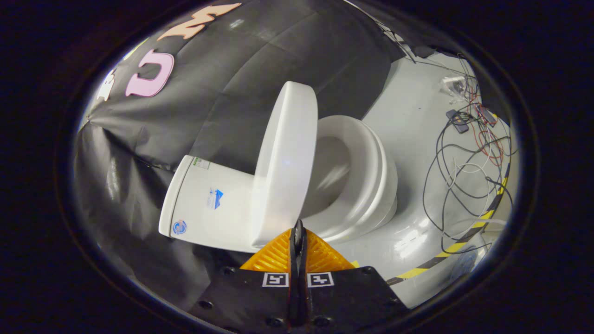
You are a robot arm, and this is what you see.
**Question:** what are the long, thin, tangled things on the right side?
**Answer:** they're cables lying on the floor.

**Question:** Which one is deeper in the image, the floor near (417, 116) or the toilet near (371, 185)?
**Answer:** the floor

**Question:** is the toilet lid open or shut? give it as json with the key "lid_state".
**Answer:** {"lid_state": "open"}

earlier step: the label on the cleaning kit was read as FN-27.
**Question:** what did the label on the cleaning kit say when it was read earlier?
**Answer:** the cleaning kit's label said FN-27.

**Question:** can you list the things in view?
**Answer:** there's a white toilet, a bunch of cables, black sheeting with big letters on it, a grey floor with striped tape, and a gripper with orange fingers.

